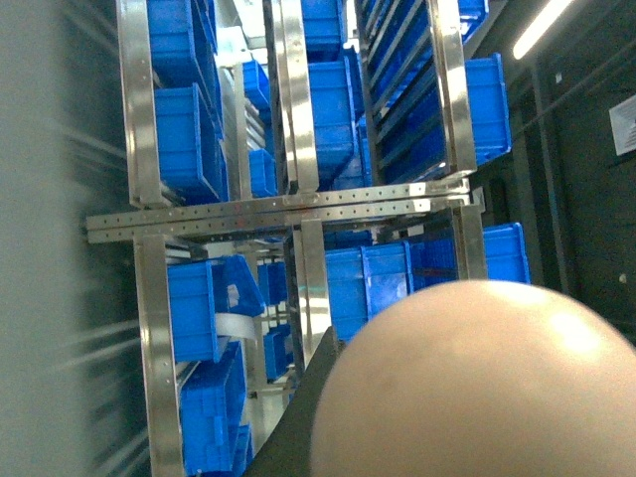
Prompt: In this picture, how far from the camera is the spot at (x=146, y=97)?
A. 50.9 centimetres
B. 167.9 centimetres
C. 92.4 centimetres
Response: B

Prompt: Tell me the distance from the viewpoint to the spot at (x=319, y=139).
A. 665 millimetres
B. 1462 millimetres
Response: B

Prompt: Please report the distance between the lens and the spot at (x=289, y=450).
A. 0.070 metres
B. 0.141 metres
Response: A

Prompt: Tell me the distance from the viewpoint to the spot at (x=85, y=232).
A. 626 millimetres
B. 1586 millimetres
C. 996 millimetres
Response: B

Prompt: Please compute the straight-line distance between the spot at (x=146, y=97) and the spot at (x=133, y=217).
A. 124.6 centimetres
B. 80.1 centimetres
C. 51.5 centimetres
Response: C

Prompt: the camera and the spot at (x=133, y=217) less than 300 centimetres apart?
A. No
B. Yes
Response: B

